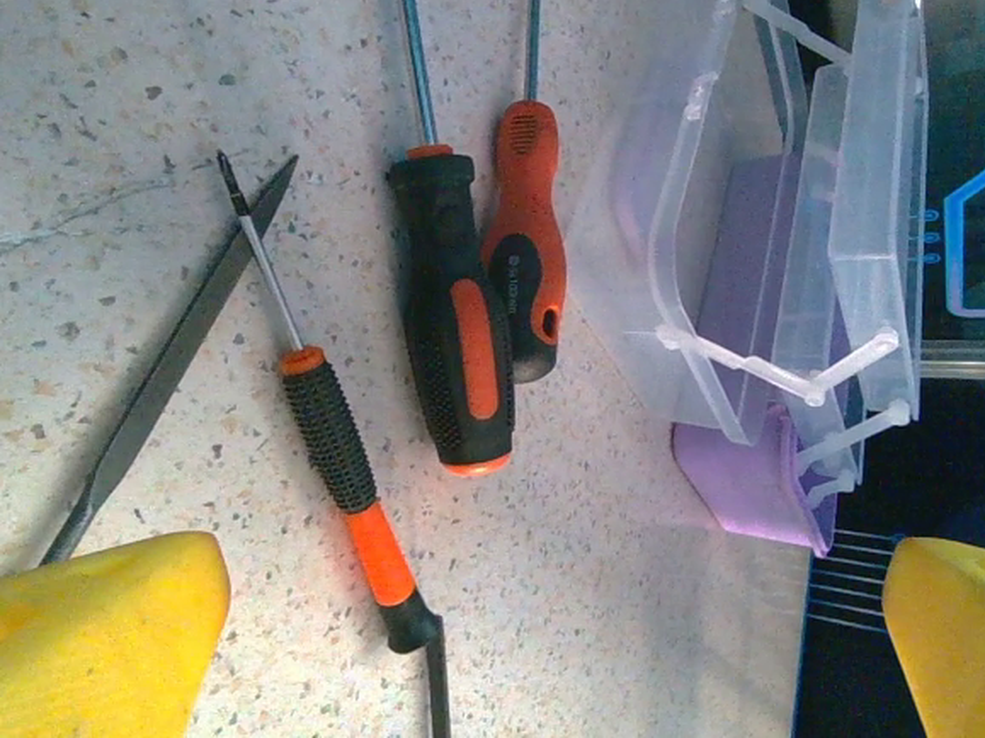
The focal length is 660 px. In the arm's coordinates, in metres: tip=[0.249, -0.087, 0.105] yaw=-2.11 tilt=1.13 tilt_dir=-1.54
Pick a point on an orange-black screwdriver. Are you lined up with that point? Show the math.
Orange-black screwdriver: pixel (315, 397)
Going straight down, the gripper lands at: (166, 494)
Error right in the image ≈ 0.030 m
Error up in the image ≈ 0.019 m
Image right, in the arm's axes = (cos(yaw), sin(yaw)) = (cos(-2.11), sin(-2.11)) = (-0.513, -0.858)
Image up, in the arm's axes = (-sin(yaw), cos(yaw)) = (0.858, -0.513)
Move = error right * image right + error up * image up = 0.030 * (-0.513, -0.858) + 0.019 * (0.858, -0.513) = (0.001, -0.035) m
Goal = tip + move = (0.249, -0.087) + (0.001, -0.035) = (0.250, -0.122) m
Length of the move = sqrt(0.001^2 + (-0.035)^2) = 0.035 m
Lined up (within 0.02 m)? 0.035 >= 0.02, so no
